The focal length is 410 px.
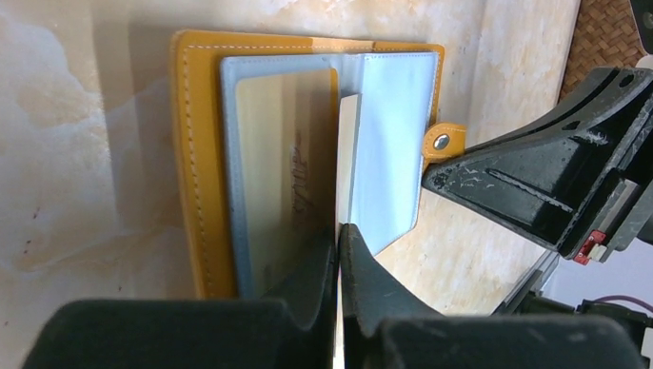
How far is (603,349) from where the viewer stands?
1.23 inches

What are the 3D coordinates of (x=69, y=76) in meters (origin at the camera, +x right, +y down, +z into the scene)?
(-0.057, -0.024, 0.092)

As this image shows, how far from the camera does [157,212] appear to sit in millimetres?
116

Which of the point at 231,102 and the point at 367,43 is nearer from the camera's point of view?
the point at 231,102

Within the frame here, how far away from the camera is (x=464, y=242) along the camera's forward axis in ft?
1.088

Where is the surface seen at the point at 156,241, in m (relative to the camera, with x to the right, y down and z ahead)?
(-0.048, 0.016, 0.117)

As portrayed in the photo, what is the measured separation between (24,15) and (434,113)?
0.637 feet

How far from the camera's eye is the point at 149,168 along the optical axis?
0.111 metres

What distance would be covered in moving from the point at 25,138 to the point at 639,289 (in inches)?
36.18

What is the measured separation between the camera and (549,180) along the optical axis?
215 mm

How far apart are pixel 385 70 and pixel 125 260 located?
122 millimetres

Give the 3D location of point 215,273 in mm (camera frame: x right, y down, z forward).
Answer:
(-31, 25, 117)

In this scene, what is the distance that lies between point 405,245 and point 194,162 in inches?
6.63

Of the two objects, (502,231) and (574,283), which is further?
(574,283)

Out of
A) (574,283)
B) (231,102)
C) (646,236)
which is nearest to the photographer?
(231,102)

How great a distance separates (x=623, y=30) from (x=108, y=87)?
564 millimetres

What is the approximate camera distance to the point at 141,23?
0.333 ft

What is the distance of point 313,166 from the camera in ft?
0.475

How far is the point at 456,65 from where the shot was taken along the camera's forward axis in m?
0.248

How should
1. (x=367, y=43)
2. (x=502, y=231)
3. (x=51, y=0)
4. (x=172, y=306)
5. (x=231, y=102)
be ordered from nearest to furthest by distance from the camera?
(x=172, y=306) < (x=51, y=0) < (x=231, y=102) < (x=367, y=43) < (x=502, y=231)

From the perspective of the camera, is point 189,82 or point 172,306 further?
point 189,82

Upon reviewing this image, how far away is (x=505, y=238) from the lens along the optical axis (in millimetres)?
438

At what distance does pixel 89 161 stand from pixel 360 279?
0.070m
